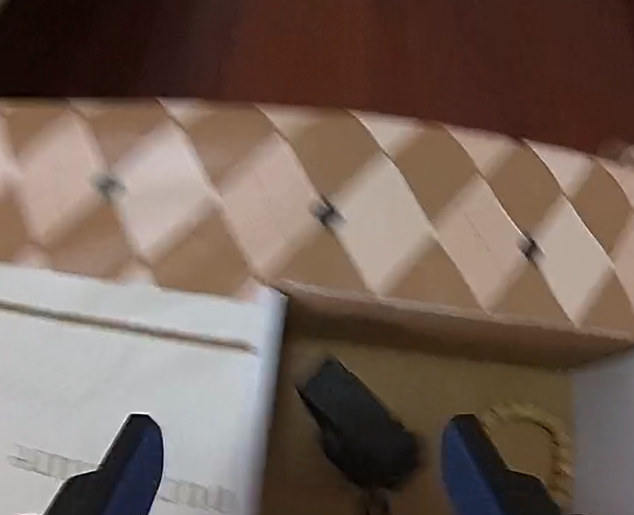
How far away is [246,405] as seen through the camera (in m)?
0.251

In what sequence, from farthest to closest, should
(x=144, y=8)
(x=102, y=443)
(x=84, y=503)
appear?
(x=144, y=8), (x=102, y=443), (x=84, y=503)

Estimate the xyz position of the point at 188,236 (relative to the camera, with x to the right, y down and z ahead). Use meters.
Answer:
(-0.067, -0.011, 0.275)

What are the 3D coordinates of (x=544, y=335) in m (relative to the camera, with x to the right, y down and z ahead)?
(0.100, 0.033, 0.220)

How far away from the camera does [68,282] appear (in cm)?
25.9

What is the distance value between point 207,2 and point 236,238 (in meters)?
0.792

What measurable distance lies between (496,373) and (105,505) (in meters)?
0.235

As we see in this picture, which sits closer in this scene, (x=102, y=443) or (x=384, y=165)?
(x=102, y=443)

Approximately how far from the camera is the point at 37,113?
28.8cm

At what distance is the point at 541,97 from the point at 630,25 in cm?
47.1

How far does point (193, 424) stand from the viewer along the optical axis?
0.245 m

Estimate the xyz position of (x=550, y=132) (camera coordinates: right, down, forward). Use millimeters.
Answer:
(431, -233, 912)

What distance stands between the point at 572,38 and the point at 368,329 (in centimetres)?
108.1

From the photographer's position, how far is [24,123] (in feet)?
0.935

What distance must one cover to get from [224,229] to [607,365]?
212mm

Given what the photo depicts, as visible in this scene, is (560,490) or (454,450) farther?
(560,490)

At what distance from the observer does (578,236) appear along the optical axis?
309 mm

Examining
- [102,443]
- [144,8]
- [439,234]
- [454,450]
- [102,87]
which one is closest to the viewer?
[454,450]

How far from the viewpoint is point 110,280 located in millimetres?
262

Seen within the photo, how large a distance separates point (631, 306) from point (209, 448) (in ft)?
0.870

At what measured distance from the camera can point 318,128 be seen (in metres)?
0.307

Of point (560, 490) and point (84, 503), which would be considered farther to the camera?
point (560, 490)

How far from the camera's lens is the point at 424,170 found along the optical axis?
0.307 metres
